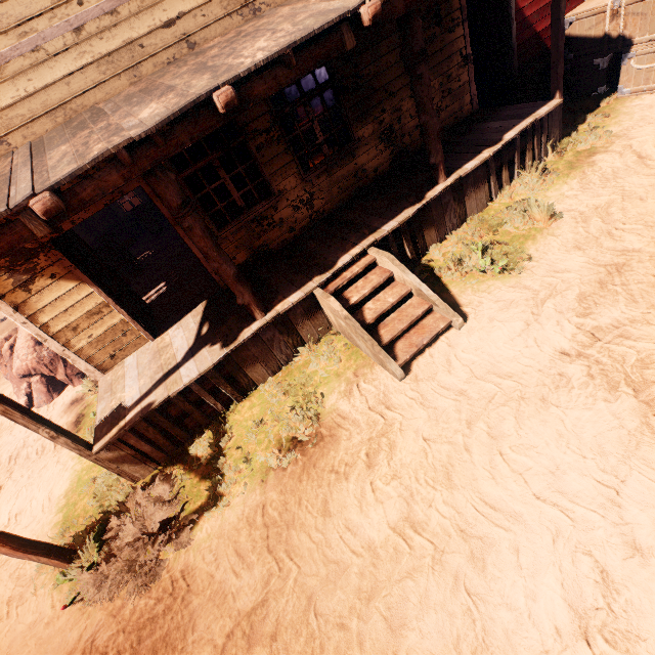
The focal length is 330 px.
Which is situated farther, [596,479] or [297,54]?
[297,54]

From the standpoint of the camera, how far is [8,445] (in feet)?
25.7

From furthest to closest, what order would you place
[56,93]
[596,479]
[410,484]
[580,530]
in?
[56,93] → [410,484] → [596,479] → [580,530]

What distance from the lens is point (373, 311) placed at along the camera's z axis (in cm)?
498

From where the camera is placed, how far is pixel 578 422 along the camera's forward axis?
3.27m

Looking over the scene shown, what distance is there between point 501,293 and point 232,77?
14.3 feet

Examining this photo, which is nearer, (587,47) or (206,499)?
(206,499)

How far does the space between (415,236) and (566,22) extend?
258 inches

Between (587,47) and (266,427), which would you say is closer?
(266,427)

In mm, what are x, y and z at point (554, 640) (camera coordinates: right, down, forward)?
(1634, 2254, 2361)

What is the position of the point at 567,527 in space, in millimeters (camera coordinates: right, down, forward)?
(2012, 1678, 2746)

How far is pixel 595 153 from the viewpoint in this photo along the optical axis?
6328 millimetres

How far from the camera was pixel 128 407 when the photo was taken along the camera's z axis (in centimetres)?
493

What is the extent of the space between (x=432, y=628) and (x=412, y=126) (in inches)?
323

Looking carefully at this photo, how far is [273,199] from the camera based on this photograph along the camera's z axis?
624 cm

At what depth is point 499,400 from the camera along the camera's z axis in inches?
147

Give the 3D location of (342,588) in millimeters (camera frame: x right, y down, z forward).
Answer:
(141, 2476, 3102)

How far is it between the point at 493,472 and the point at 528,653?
1301 millimetres

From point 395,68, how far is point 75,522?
9.75 meters

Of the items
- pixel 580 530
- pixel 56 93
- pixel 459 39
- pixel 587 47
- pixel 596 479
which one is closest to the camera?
pixel 580 530

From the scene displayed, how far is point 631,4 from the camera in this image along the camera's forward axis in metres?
6.45

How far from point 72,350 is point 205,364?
267 cm

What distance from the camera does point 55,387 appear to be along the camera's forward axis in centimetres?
865
